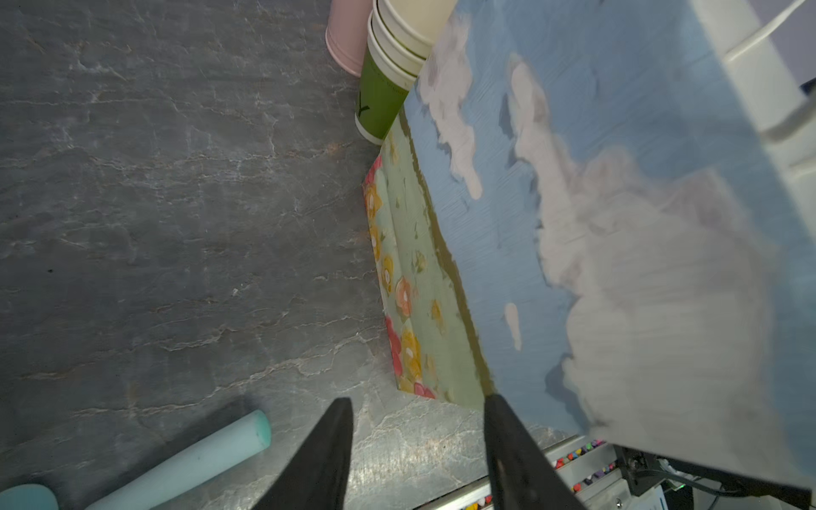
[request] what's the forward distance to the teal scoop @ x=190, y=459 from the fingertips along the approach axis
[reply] 5.2cm
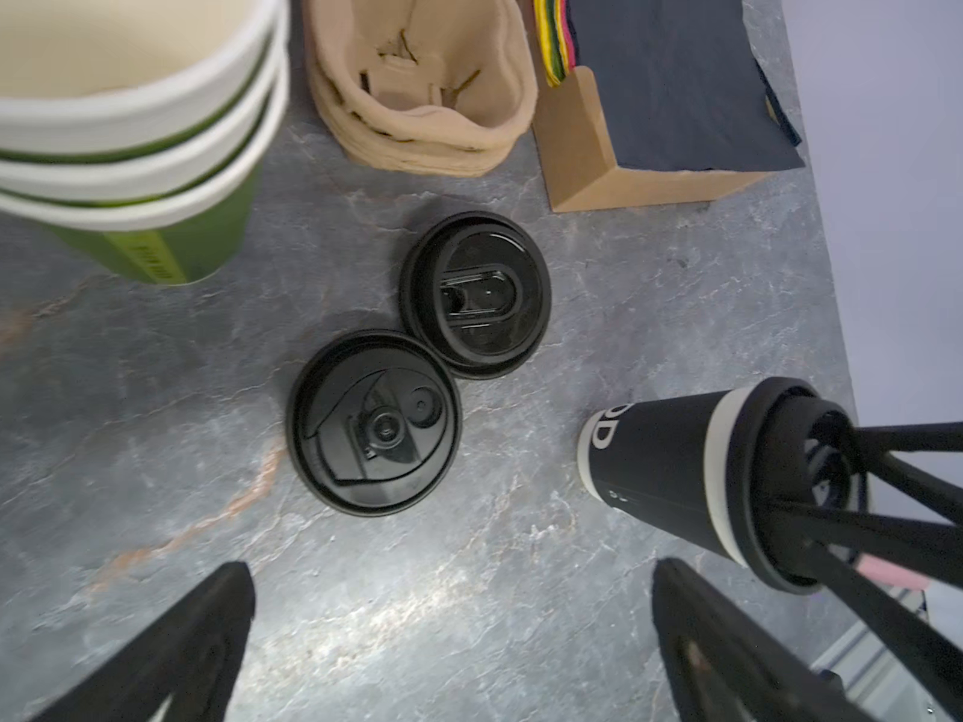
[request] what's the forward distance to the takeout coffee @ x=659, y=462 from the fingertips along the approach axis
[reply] 10.5cm
